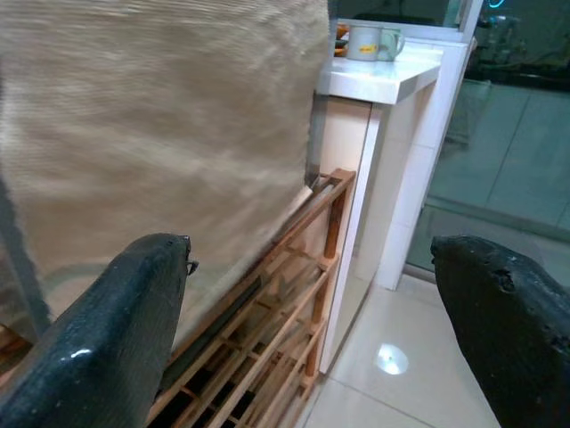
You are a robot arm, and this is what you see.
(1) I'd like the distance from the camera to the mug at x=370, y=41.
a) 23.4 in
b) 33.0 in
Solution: b
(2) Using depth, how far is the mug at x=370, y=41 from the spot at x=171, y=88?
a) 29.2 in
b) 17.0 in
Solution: a
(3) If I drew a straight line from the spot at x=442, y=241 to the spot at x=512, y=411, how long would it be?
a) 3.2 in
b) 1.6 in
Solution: b
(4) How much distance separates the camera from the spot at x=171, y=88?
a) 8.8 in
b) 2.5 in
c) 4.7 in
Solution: a
